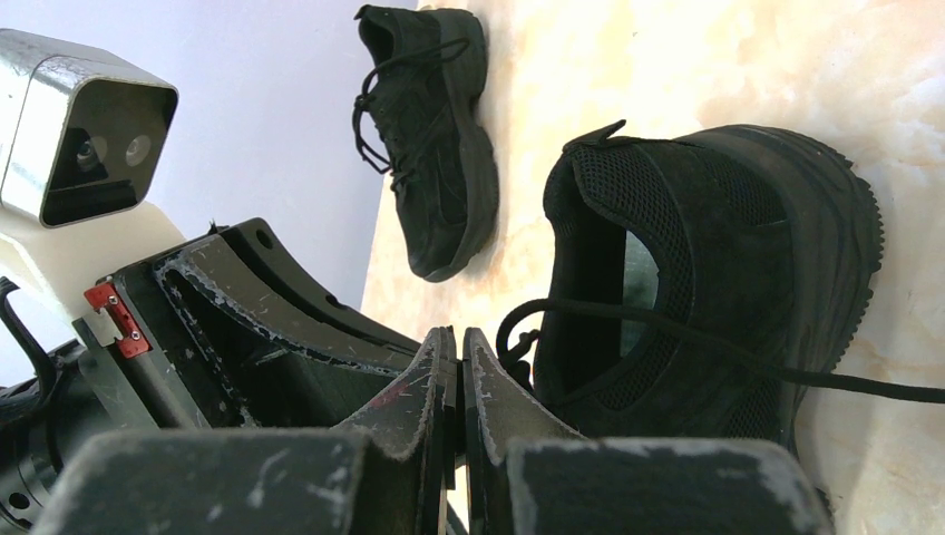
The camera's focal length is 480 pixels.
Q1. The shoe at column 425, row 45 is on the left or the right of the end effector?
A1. Left

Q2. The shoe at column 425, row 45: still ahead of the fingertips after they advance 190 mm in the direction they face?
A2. Yes

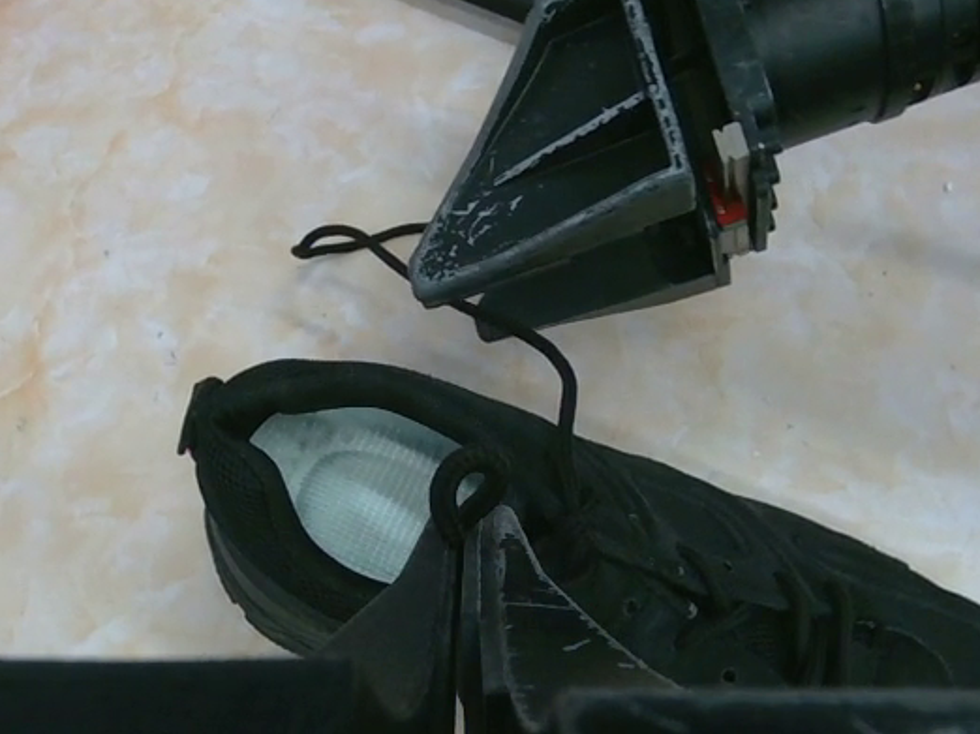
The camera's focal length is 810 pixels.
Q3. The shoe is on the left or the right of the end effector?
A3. Right

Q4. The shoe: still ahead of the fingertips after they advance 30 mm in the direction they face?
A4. No

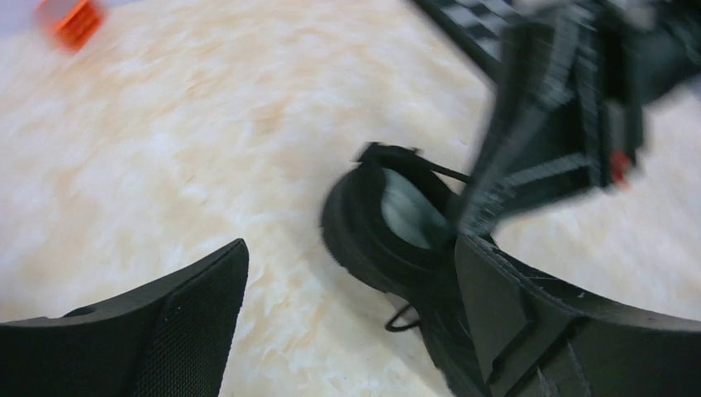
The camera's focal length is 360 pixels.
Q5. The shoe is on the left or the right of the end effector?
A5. Right

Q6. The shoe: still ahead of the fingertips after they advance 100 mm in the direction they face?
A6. No

